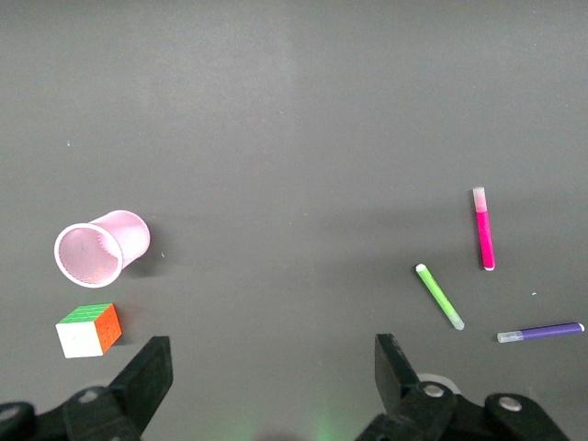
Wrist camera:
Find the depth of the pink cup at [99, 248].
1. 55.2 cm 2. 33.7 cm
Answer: 1. 55.2 cm
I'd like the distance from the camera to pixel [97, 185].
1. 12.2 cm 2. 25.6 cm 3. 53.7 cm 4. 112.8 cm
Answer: 3. 53.7 cm
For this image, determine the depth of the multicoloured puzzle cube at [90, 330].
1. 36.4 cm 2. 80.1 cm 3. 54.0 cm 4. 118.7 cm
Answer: 3. 54.0 cm
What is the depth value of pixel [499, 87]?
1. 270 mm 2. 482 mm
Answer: 2. 482 mm
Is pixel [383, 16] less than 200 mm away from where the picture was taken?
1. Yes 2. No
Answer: 2. No
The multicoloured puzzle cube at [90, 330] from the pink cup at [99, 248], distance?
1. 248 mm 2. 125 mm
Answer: 2. 125 mm
